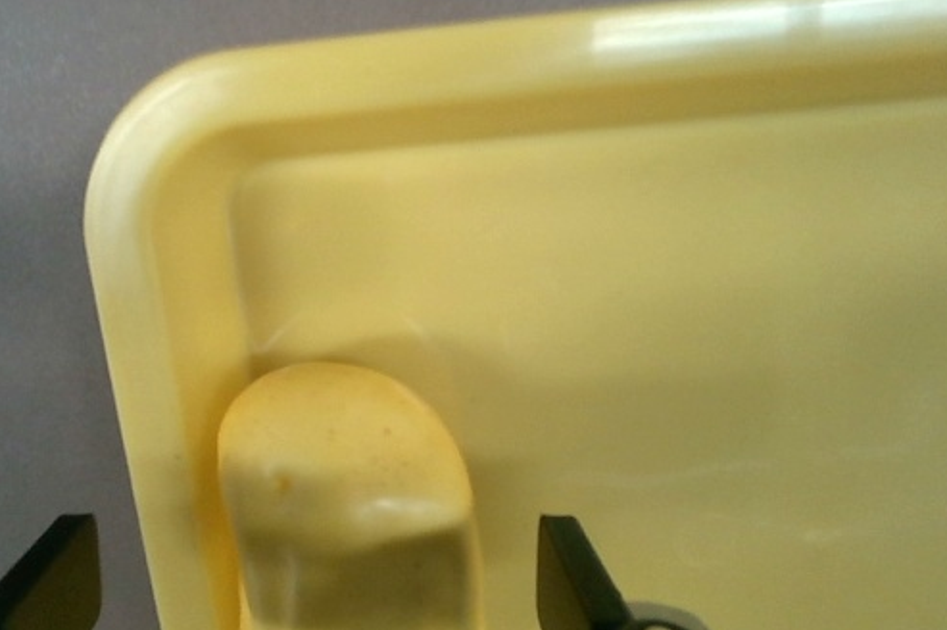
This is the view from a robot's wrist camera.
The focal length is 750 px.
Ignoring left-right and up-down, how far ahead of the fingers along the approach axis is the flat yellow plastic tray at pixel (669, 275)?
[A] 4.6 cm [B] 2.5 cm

B

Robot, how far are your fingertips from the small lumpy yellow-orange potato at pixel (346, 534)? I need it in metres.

0.010 m

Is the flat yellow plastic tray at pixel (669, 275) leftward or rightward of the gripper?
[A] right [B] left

A

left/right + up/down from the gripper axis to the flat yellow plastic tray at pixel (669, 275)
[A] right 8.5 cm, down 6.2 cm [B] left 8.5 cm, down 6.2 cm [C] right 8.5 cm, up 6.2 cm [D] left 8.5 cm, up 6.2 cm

C

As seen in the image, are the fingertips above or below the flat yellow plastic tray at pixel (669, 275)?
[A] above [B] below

B

